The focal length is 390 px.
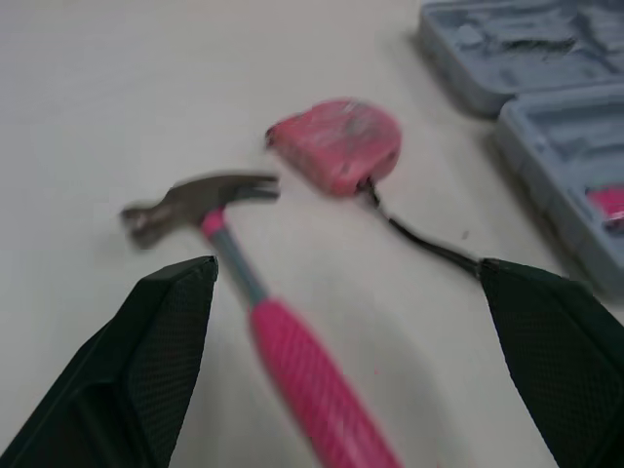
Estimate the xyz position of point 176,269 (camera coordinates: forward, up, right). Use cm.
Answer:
(8.6, -0.8, -3.1)

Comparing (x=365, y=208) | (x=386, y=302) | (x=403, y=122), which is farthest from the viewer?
(x=403, y=122)

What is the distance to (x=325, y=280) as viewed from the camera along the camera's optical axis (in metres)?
0.15

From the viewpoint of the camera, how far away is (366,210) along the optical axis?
0.18 m

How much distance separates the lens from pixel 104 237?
15.7 centimetres

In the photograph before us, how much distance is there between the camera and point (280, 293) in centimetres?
14.9

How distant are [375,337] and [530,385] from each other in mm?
65

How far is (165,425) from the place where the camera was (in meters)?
0.07

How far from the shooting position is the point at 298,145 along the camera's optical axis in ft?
0.62

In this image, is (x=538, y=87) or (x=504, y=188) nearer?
(x=504, y=188)

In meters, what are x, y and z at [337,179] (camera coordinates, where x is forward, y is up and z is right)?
(0.179, 0.025, 0.011)

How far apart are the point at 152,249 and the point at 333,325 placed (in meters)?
0.08

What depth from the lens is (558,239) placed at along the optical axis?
0.565 feet

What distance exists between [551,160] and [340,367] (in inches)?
5.57

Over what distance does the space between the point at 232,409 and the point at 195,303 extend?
4.9 centimetres

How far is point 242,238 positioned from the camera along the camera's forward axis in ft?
0.54

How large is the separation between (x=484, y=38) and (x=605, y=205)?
0.17 metres

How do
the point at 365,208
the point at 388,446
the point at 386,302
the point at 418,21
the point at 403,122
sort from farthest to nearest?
the point at 418,21
the point at 403,122
the point at 365,208
the point at 386,302
the point at 388,446

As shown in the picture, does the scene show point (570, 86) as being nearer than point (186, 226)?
No

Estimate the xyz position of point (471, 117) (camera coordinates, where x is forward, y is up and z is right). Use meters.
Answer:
(0.225, 0.068, 0.092)

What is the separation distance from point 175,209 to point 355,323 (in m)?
0.09

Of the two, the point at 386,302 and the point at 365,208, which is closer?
the point at 386,302

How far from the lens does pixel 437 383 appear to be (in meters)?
0.13
